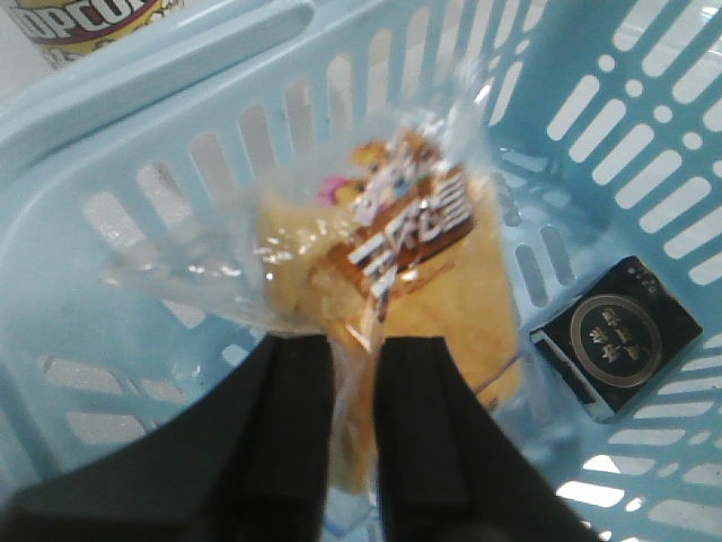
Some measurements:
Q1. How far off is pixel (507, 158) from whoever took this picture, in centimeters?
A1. 36.0cm.

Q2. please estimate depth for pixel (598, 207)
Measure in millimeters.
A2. 338mm.

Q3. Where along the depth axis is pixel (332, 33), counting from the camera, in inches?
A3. 7.5in.

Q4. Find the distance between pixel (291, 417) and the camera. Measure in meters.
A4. 0.086m.

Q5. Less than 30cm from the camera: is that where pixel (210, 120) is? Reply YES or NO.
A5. YES.

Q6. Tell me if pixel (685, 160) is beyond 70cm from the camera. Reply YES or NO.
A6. NO.

